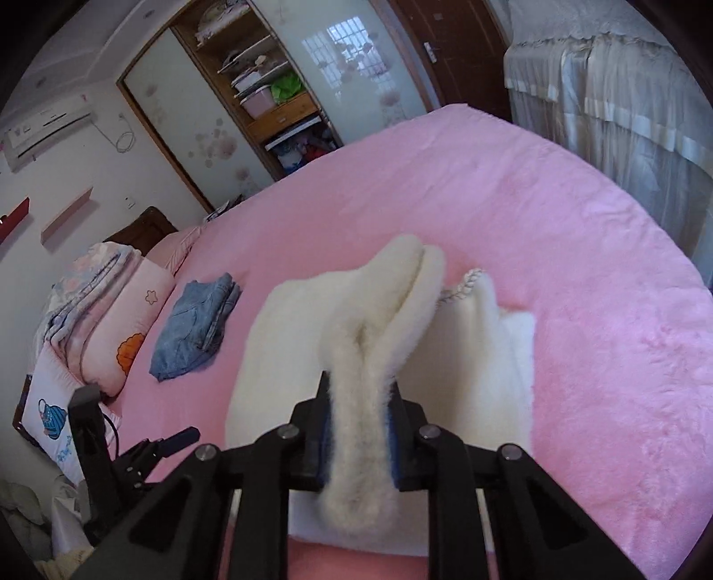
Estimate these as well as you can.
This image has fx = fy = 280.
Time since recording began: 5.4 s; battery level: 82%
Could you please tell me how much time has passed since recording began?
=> It has been 5.4 s since recording began.
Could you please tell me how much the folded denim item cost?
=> Sorry, the photo can't tell me what the denim item cost.
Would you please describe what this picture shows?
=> A black gripper holds part of a fluffy cream garment over a pink bed, with folded denim, pillows and a partly open wardrobe beyond.
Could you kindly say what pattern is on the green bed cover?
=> The bed cover is actually plain pink, not green.
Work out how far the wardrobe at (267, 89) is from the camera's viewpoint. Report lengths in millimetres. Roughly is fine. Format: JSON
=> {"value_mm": 1600}
